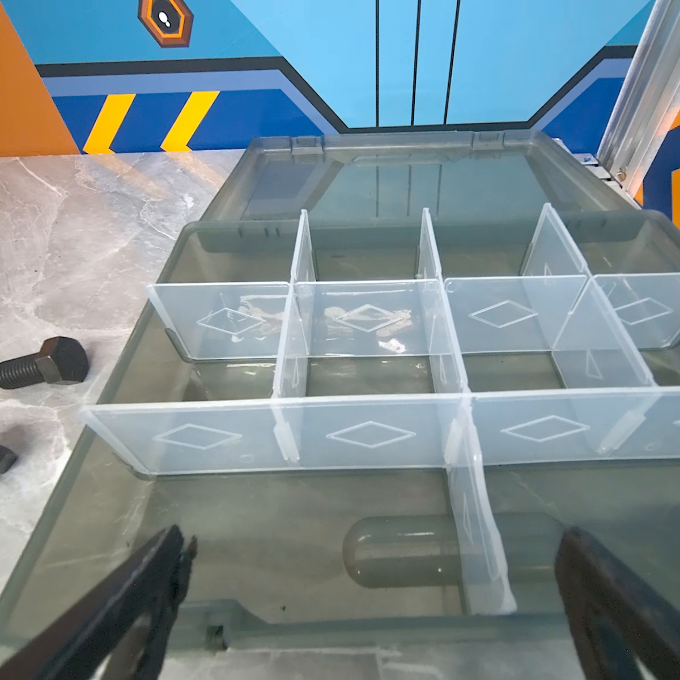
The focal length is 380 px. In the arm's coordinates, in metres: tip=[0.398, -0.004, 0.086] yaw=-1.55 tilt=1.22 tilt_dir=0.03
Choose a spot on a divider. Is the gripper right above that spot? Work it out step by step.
Divider: pixel (656, 303)
Going straight down, the gripper lands at: (370, 608)
Error right in the picture ≈ 0.151 m
Error up in the picture ≈ 0.117 m
Picture right, in the arm's axes = (cos(yaw), sin(yaw)) = (cos(-1.55), sin(-1.55)) = (0.021, -1.000)
Picture up, in the arm's axes = (-sin(yaw), cos(yaw)) = (1.000, 0.021)
Move = error right × picture right + error up × picture up = 0.151 × (0.021, -1.000) + 0.117 × (1.000, 0.021) = (0.120, -0.149) m
New position = tip + move = (0.398, -0.004) + (0.120, -0.149) = (0.518, -0.153) m
Distance to move = √(0.120² + (-0.149)²) = 0.191 m
Lined up (within 0.02 m)? 0.191 ≥ 0.02, so no
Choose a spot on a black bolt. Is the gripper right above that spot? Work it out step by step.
Black bolt: pixel (55, 364)
Going straight down, the gripper lands at: (370, 608)
Error right in the picture ≈ -0.168 m
Error up in the picture ≈ 0.101 m
Picture right, in the arm's axes = (cos(yaw), sin(yaw)) = (cos(-1.55), sin(-1.55)) = (0.021, -1.000)
Picture up, in the arm's axes = (-sin(yaw), cos(yaw)) = (1.000, 0.021)
Move = error right × picture right + error up × picture up = -0.168 × (0.021, -1.000) + 0.101 × (1.000, 0.021) = (0.097, 0.170) m
New position = tip + move = (0.398, -0.004) + (0.097, 0.170) = (0.495, 0.166) m
Distance to move = √(0.097² + 0.170²) = 0.196 m
Lined up (within 0.02 m)? 0.196 ≥ 0.02, so no
